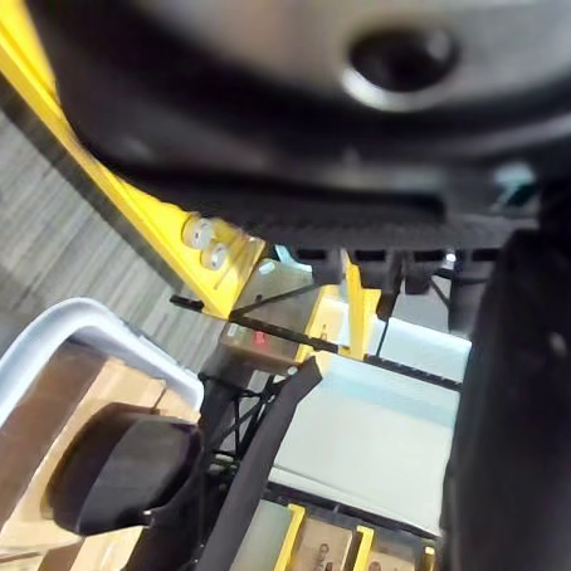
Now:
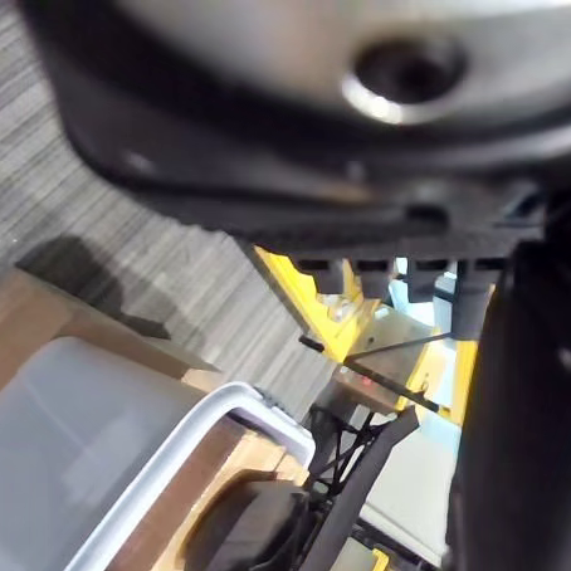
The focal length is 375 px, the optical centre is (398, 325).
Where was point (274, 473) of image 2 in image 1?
[156, 409]
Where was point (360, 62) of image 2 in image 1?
moved
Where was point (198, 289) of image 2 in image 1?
[21, 237]
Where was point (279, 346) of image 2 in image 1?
[146, 309]
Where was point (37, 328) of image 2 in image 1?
out of view
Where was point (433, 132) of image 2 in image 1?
moved
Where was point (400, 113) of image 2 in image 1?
moved
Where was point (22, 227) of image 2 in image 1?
out of view
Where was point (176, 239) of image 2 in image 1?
out of view
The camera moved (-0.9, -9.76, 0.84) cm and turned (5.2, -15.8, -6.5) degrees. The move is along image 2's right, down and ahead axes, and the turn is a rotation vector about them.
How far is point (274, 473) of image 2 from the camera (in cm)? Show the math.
Match in image 1: (156, 409)
Lens distortion: small
With the camera's turn undone = (156, 409) rotated by (-5.2, 15.8, 6.5) degrees = (271, 413)
Shift in y = 413 - 473 = -60 px
Pixels from centre = 413 - 325 = 88 px
Depth = (focal length * move down - pixels from centre * move ahead) / shift = (375 * (-9.76) - 88 * 0.84) / (-60) = (-3660 - 73.92) / (-60) = -3733.92 / (-60) = 62.2 cm
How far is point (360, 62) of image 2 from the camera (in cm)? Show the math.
Match in image 1: it moved, so can't triangulate
Estimated depth ≈ 4.1 cm
